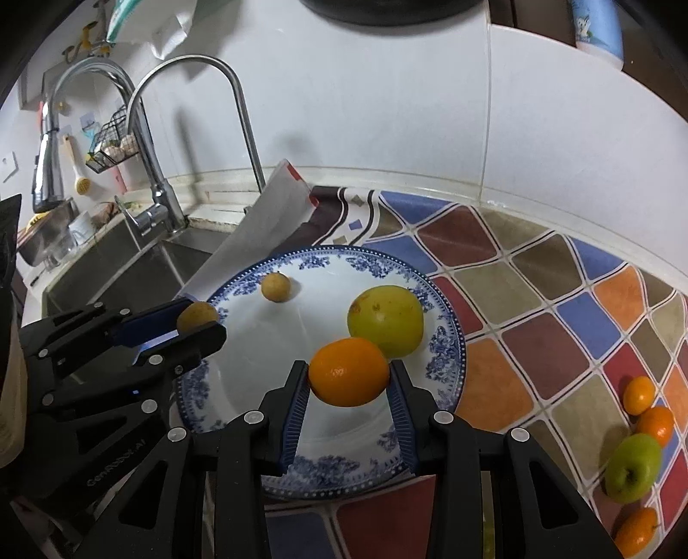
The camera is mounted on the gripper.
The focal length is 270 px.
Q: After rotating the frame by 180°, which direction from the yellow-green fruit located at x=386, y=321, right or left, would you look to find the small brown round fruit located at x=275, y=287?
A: Right.
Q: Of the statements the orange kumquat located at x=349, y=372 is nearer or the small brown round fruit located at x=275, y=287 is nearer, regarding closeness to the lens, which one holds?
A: The orange kumquat is nearer.
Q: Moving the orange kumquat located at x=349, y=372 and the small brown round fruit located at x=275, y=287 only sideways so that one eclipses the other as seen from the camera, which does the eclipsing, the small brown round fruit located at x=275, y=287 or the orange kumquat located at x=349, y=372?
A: The orange kumquat.
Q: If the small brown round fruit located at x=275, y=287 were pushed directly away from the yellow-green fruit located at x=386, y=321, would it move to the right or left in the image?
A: Left.
